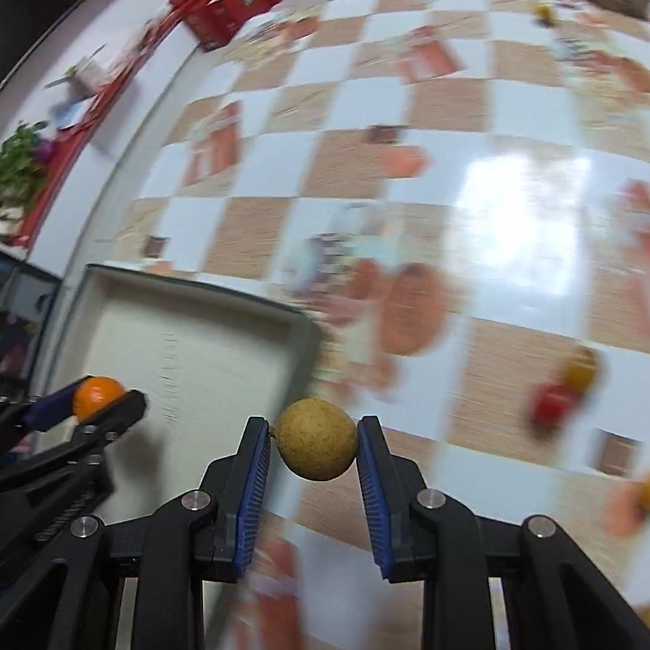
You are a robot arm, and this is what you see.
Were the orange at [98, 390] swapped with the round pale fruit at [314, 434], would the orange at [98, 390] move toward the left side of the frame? No.
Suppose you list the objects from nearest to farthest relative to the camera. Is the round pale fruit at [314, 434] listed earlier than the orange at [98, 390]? Yes.
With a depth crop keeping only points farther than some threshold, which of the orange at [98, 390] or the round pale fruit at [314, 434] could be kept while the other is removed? The orange.
